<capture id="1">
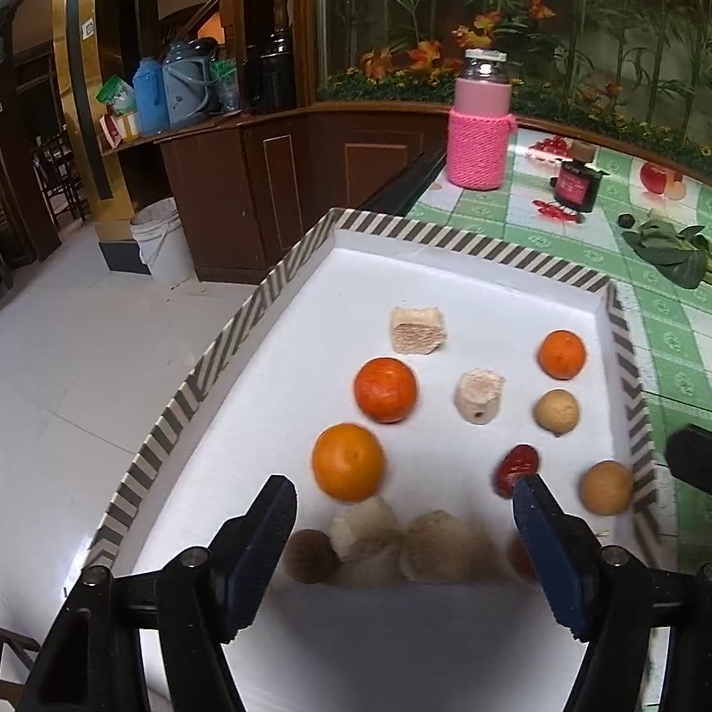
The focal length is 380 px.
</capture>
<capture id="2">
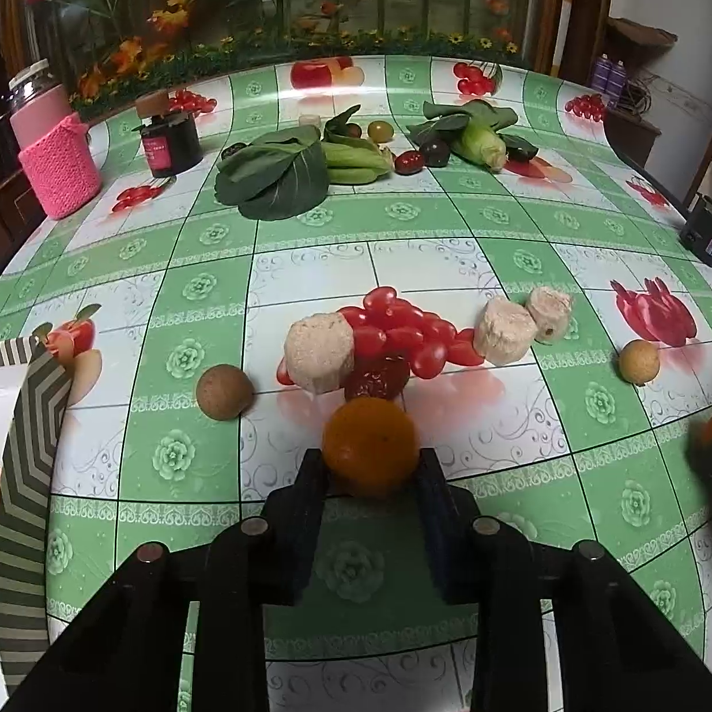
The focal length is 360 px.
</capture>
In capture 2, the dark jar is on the left.
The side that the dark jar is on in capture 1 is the right.
